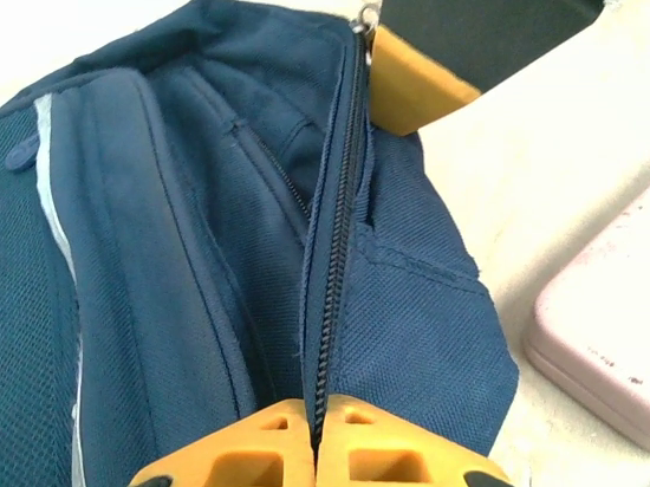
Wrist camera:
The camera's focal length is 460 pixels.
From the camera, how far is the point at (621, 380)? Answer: I'd say 15.9 cm.
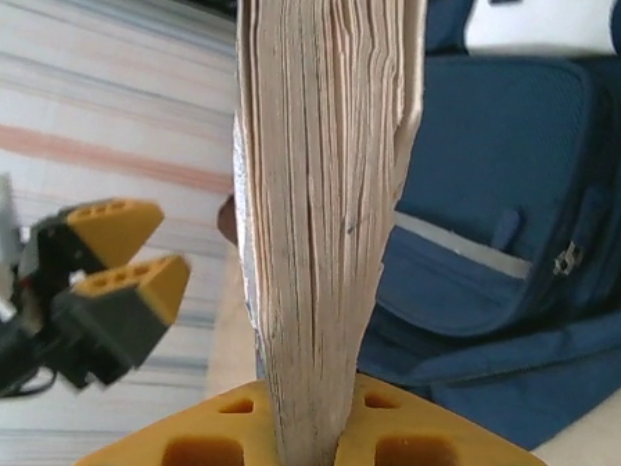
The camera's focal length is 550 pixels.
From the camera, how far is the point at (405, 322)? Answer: I'd say 34.0 cm.
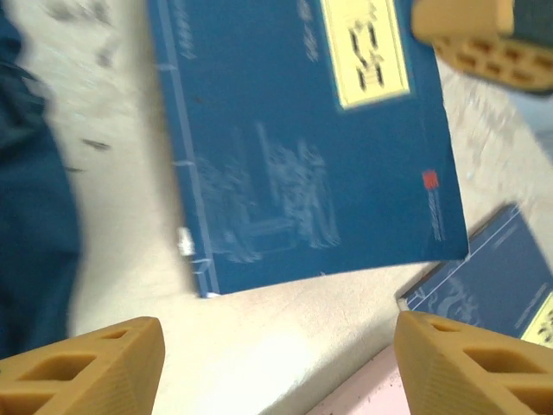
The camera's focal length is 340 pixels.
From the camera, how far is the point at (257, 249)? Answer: I'd say 16.5 cm.
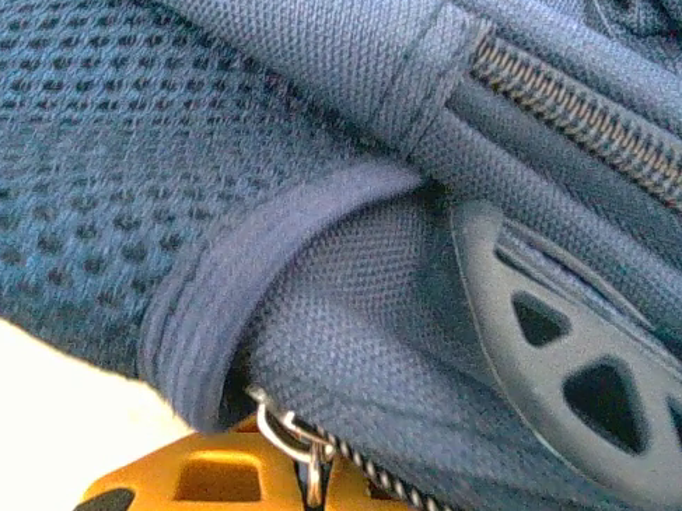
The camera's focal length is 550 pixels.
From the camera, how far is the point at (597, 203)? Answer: I'd say 7.3 cm.
